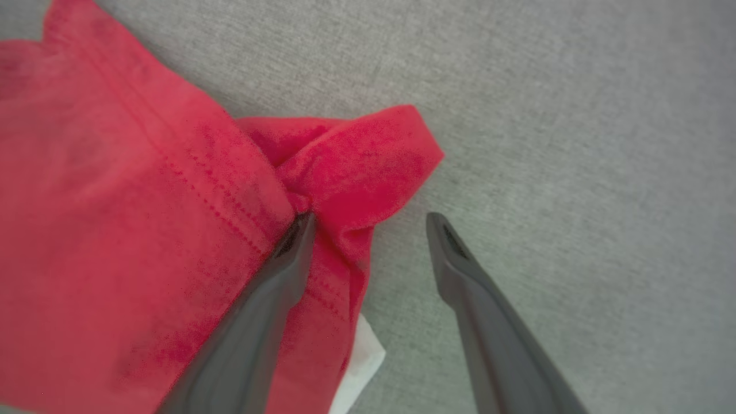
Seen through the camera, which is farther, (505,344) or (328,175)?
(328,175)

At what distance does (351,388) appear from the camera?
118 millimetres

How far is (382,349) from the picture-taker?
0.118 meters

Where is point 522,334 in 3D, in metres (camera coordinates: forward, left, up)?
(0.062, -0.035, -0.029)

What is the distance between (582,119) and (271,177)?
0.128 metres

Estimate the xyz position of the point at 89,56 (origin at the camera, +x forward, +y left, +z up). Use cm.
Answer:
(9.7, 10.2, 5.5)

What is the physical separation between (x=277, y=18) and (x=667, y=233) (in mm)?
192

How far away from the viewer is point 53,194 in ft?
0.322

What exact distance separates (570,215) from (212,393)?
13.8cm

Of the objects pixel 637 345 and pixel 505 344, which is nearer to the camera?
pixel 505 344

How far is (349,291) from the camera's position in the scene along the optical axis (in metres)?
0.111

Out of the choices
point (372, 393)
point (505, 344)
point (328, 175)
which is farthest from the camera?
point (372, 393)

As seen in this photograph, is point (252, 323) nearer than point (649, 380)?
Yes

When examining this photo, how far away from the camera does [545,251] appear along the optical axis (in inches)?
4.65

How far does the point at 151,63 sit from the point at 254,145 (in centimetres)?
5.0

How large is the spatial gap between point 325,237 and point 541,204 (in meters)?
0.091

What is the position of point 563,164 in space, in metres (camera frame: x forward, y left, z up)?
(0.116, -0.083, 0.017)

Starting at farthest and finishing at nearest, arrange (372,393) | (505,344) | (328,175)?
(372,393), (328,175), (505,344)

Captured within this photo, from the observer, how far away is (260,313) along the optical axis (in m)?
0.068

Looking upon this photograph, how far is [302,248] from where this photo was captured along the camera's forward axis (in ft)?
0.293

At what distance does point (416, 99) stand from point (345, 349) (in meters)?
0.103

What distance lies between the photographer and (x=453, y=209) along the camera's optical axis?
11.4 centimetres

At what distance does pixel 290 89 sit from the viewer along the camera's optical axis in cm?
10.6
